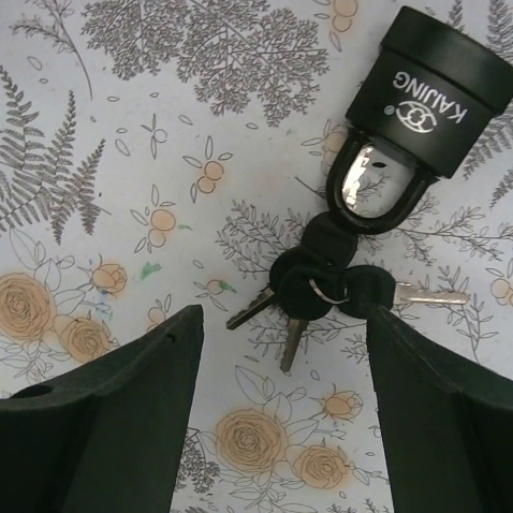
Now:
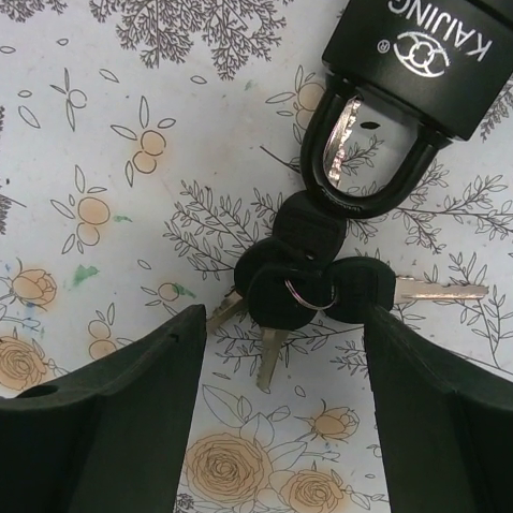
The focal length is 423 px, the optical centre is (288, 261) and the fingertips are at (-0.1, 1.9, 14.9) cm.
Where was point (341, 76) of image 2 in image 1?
[358, 129]
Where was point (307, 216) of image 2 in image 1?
[328, 231]
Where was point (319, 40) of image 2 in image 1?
[344, 102]
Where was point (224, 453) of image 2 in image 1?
[249, 427]
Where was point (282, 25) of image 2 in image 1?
[317, 90]
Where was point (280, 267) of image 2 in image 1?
[306, 268]
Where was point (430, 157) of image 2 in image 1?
[423, 190]
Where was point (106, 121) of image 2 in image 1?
[180, 153]
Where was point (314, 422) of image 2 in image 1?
[326, 403]
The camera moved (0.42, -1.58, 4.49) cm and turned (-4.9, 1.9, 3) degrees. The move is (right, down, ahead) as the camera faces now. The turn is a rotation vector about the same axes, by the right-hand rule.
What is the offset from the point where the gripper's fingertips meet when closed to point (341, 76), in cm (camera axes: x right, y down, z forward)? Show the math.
Match in image 1: (358, 129)
Lens distortion: small, but the point shifts too little to triangulate reliably
Depth ≈ 13.1 cm
Right of the camera = (x - centre x) * depth / focal length = (341 - 288) * 13.1 / 423 = 1.6 cm
Down from the camera = (y - centre y) * depth / focal length = (76 - 261) * 13.1 / 423 = -5.7 cm
From the fingertips = (right, down, depth) - fingertips = (1.6, -5.7, 13.1) - (-0.1, 1.9, 14.9) = (1.7, -7.6, -1.8) cm
Between the fingers? no
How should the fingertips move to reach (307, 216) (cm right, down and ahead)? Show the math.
Match in image 1: (328, 231)
Lens distortion: small
Corrected for the turn = (328, 231) rotated by (4.9, -1.9, -3) degrees = (312, 193)
Parallax in y = 193 - 216 = -23 px
Pixels from centre = 193 - 261 = -68 px
Depth = (focal length * move down - pixels from centre * move ahead) / parallax = (423 * (-1.58) - (-68) * 4.49) / (-23) = (-668.34 - (-305.32)) / (-23) = -363.02 / (-23) = 15.8 cm
Right of the camera = (x - centre x) * depth / focal length = (307 - 288) * 15.8 / 423 = 0.7 cm
Down from the camera = (y - centre y) * depth / focal length = (216 - 261) * 15.8 / 423 = -1.7 cm
From the fingertips = (right, down, depth) - fingertips = (0.7, -1.7, 15.8) - (-0.1, 1.9, 14.9) = (0.8, -3.6, 0.9) cm
Between the fingers? no
